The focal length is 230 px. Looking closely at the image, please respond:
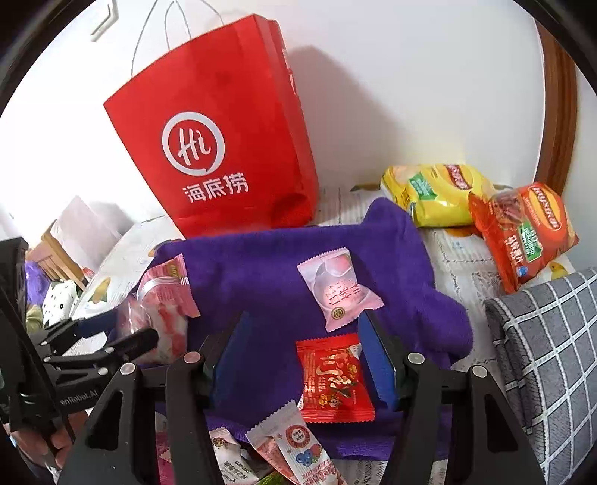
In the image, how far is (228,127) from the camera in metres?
0.202

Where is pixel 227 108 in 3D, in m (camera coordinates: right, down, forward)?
(-0.076, -0.145, 0.186)

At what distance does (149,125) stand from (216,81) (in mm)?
103

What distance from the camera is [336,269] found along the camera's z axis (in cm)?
21.4

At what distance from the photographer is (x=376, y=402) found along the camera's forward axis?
0.127 meters

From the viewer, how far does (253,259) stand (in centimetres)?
26.6

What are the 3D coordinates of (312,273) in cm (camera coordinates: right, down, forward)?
(0.9, 1.8, 22.0)

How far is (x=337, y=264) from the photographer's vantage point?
217 millimetres

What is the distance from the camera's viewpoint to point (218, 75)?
6.19 inches

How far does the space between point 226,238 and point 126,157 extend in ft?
1.174

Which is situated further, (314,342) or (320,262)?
(320,262)

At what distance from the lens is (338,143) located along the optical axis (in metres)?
0.323

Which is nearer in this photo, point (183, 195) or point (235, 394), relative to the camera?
point (235, 394)

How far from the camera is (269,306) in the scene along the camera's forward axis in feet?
0.727

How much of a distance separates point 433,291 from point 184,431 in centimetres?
17.4

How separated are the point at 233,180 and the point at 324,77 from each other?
0.639 feet

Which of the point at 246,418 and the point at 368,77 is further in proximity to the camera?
the point at 368,77

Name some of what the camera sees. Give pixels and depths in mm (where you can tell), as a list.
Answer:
- red paper bag [220, 137]: 211 mm
- yellow chip bag [433, 194]: 234 mm
- pale pink candy packet [337, 291]: 200 mm
- small red candy packet [333, 377]: 141 mm
- grey checked cushion [549, 358]
- orange chip bag [522, 234]
